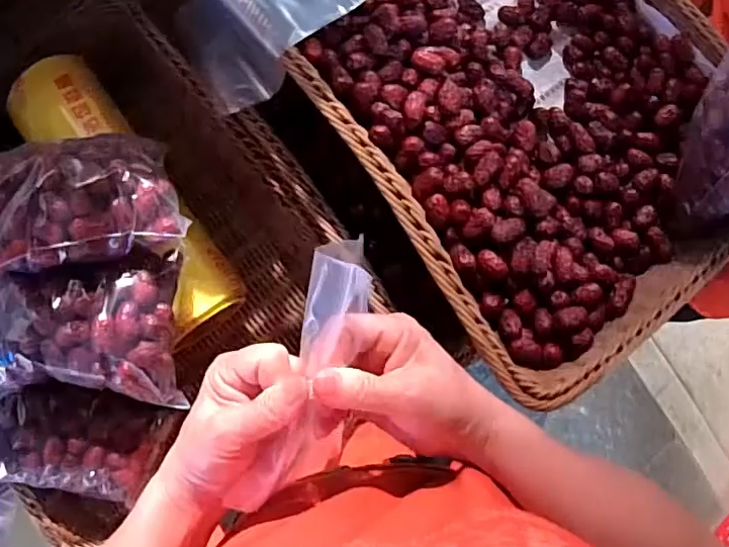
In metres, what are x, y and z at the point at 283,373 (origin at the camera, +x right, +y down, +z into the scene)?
(-0.042, 0.052, 0.318)

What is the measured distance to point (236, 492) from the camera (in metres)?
0.32

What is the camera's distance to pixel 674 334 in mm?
1314

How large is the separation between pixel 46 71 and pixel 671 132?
1.972ft

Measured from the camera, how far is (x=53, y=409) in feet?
1.53

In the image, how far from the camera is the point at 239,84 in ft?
1.83

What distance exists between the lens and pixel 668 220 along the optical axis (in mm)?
527

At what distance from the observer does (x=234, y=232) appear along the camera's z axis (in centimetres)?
61.6

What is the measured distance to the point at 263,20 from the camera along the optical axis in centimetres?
49.9

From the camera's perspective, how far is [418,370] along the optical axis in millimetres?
335

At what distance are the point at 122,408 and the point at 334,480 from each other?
0.23 metres

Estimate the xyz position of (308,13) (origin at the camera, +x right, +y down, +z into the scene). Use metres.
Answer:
(-0.043, -0.225, 0.504)

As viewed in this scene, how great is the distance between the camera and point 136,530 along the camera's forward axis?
0.33m

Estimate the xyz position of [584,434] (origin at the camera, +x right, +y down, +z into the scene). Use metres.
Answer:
(0.497, 0.349, 1.291)
